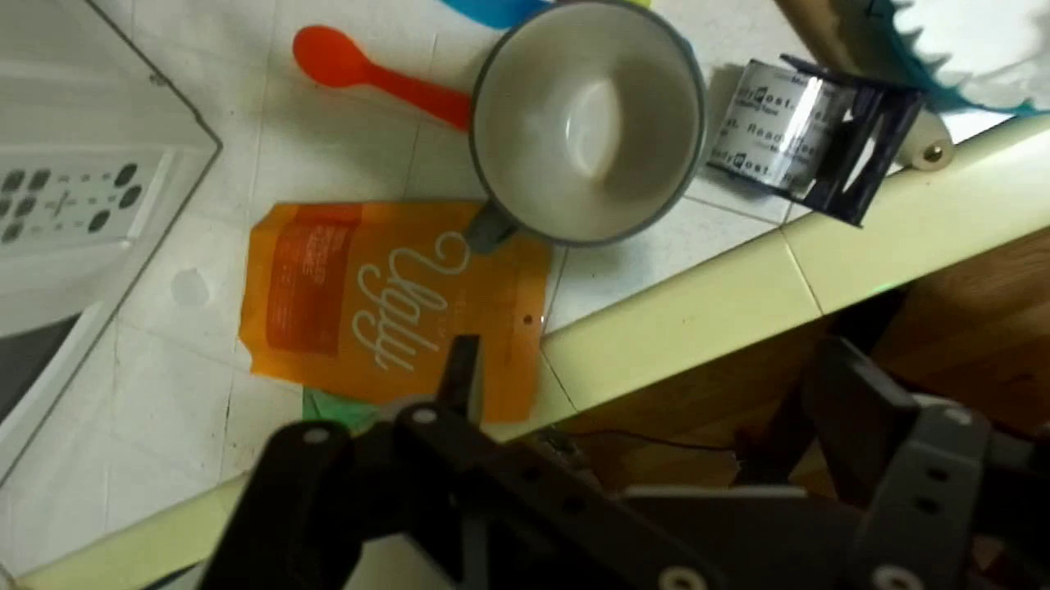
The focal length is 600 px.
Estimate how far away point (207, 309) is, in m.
0.44
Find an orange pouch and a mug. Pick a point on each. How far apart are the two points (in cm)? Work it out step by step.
Orange pouch: at (394, 304), depth ≈ 35.5 cm
Mug: at (585, 122), depth ≈ 30.4 cm
Offset across the image ≈ 14.2 cm
Depth offset = 35.5 − 30.4 = 5.1 cm
Total distance = √(offset across the image² + depth offset²) = √(14.2² + 5.1²) = 15.1 cm
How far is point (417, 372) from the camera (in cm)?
36.1
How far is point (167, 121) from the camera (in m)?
0.36
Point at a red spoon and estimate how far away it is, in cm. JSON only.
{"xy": [353, 65], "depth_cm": 36.2}
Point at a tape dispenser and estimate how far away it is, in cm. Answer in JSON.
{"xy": [808, 135], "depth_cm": 28.1}
